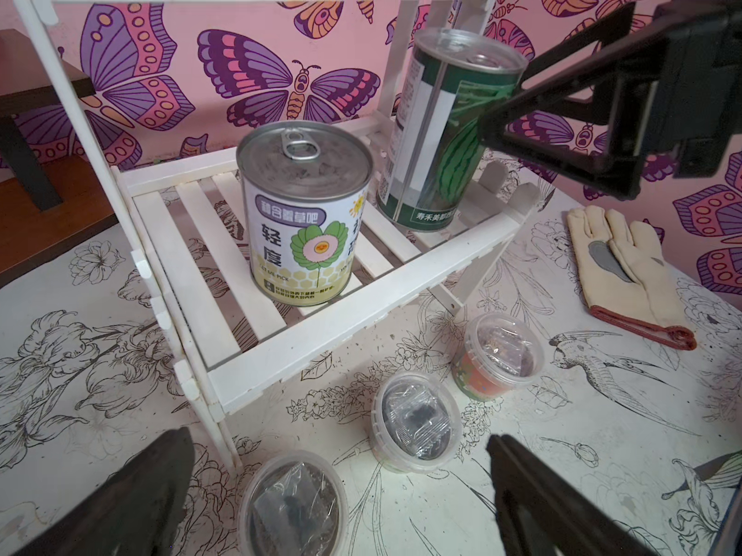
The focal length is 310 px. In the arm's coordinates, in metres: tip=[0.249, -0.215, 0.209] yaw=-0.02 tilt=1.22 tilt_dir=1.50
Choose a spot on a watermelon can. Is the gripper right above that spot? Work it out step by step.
Watermelon can: pixel (444, 144)
Spot straight below the gripper: (312, 517)
Gap right in the image ~ 0.071 m
Gap up in the image ~ 0.177 m
Image right, in the arm's axes = (cos(yaw), sin(yaw)) = (cos(-0.02), sin(-0.02)) = (1.000, -0.020)
Image up, in the arm's axes = (-sin(yaw), cos(yaw)) = (0.020, 1.000)
Move = gap right * image right + gap up * image up = 0.071 * (1.000, -0.020) + 0.177 * (0.020, 1.000) = (0.075, 0.176) m
Goal = tip + move = (0.249, -0.215) + (0.075, 0.176) = (0.324, -0.039) m
Length of the move = sqrt(0.075**2 + 0.176**2) = 0.191 m
Lined up (within 0.02 m)? 0.191 >= 0.02, so no
